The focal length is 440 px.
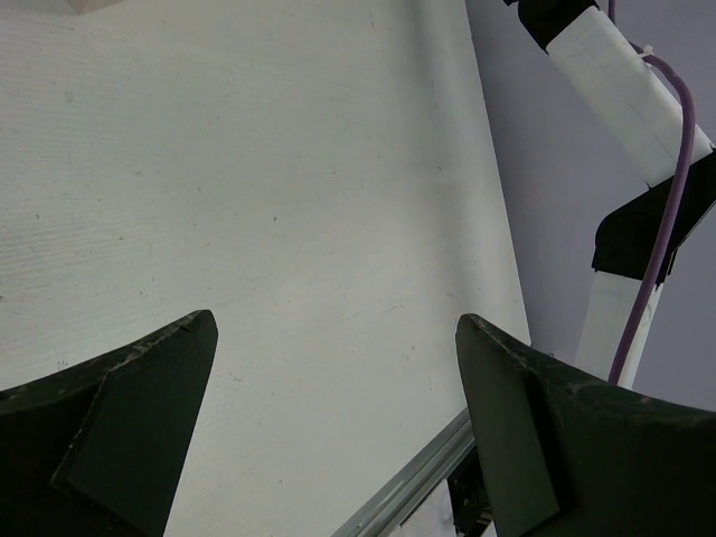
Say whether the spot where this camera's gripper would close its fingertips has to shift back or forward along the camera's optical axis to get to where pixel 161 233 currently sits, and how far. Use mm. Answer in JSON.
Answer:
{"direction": "forward", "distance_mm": 132}

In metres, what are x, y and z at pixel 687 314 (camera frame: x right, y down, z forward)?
(0.497, 0.062, 0.639)

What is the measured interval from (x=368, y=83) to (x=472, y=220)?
0.250m

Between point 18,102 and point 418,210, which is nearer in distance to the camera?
point 18,102

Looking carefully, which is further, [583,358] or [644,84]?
[583,358]

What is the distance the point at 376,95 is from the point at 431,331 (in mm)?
270

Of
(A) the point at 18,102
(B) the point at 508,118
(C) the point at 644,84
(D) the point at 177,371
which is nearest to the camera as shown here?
(D) the point at 177,371

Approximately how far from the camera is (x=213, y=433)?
0.293 m

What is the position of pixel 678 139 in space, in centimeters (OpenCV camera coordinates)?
(29.3, -11.9, 38.6)

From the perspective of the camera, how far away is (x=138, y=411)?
0.096 m

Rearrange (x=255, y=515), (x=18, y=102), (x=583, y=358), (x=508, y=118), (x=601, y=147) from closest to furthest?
(x=18, y=102) < (x=255, y=515) < (x=583, y=358) < (x=601, y=147) < (x=508, y=118)

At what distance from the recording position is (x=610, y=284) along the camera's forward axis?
1.418 feet

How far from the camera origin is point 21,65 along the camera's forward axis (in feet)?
0.766

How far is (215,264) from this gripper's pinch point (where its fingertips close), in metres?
0.183

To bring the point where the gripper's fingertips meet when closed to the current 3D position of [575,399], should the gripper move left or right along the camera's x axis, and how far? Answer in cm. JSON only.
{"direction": "right", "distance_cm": 4.4}

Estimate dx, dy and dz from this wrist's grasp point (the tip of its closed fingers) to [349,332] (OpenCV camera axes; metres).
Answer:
(0.005, 0.038, 0.253)

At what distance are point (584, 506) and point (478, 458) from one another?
1.706ft

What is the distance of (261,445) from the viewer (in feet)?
1.047

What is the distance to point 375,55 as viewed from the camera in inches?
18.98

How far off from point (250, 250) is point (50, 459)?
0.878 feet

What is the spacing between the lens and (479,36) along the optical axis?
0.729 m

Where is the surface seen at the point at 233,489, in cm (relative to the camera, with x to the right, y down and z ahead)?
(-8.0, 14.9, 29.9)

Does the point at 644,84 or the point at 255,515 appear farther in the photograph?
the point at 644,84

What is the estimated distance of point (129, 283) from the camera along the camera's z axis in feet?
0.863

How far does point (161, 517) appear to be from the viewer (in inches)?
4.30

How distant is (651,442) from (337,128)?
405 mm

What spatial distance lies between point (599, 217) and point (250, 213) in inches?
22.81
